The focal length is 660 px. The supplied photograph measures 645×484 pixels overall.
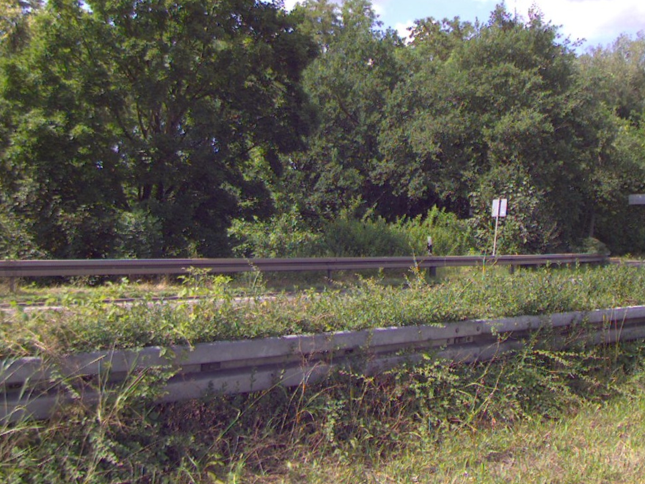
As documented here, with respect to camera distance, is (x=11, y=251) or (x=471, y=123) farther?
(x=471, y=123)

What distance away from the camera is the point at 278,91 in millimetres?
18124

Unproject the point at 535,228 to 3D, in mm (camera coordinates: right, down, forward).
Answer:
(8009, -485, 25187)

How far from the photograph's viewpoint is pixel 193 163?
1772cm

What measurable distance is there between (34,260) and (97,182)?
385 cm

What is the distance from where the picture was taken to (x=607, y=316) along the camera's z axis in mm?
5865

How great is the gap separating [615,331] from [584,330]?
702 mm

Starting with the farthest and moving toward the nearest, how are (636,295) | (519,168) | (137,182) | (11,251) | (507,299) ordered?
(519,168), (137,182), (11,251), (636,295), (507,299)

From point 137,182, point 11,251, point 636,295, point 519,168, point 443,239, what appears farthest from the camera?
point 519,168

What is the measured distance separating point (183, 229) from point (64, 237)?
4138mm

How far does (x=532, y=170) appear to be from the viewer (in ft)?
87.6

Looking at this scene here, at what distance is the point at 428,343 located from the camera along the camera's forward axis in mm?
4690

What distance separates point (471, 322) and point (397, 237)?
17.0 metres

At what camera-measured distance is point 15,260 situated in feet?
42.4

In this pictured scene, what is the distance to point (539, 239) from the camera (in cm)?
2508

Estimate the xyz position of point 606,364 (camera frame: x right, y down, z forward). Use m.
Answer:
(2.43, 1.01, 5.75)

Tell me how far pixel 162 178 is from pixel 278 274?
3997mm

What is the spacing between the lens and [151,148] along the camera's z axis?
17.3 meters

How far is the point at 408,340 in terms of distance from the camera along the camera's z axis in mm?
4416

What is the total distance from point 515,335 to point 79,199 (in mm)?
13354

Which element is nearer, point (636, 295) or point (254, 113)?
point (636, 295)

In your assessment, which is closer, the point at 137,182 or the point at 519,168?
the point at 137,182

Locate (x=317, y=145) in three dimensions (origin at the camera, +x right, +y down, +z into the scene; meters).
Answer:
(-0.30, -4.66, 33.20)
